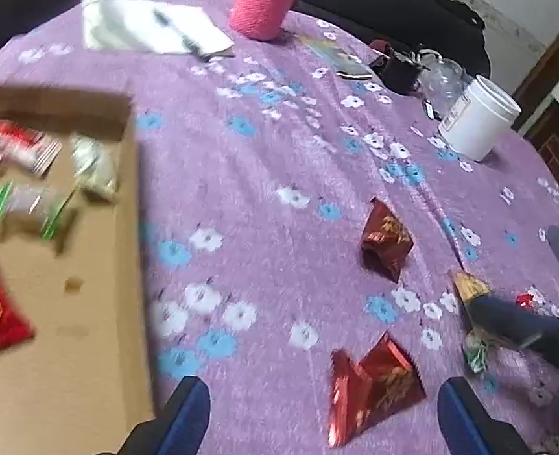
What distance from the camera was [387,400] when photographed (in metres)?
0.20

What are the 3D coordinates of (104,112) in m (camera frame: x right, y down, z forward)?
(-0.130, -0.087, 0.268)

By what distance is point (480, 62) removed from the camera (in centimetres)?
147.3

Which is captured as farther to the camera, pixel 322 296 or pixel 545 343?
pixel 322 296

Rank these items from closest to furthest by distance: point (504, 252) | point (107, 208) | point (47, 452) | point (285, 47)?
point (47, 452)
point (107, 208)
point (504, 252)
point (285, 47)

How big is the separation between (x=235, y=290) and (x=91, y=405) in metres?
0.11

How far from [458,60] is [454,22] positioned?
167 millimetres

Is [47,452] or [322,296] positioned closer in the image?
[47,452]

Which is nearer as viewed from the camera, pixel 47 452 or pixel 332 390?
pixel 47 452

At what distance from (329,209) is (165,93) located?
19.2 centimetres

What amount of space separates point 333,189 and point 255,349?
173 millimetres

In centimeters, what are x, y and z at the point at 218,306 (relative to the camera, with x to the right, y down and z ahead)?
(-3.6, 4.5, 22.7)

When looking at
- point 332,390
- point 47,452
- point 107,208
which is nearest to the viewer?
point 47,452

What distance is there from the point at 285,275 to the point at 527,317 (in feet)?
0.51

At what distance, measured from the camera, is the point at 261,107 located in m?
0.40

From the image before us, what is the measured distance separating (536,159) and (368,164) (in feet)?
1.74

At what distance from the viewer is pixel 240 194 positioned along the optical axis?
29.9cm

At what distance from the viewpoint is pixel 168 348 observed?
198 millimetres

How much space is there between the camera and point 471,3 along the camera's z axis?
1463mm

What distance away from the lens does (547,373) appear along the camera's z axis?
11.30 inches

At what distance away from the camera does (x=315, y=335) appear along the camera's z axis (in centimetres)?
23.7

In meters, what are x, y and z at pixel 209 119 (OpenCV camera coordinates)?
(-0.064, -0.098, 0.350)

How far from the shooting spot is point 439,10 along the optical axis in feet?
4.47
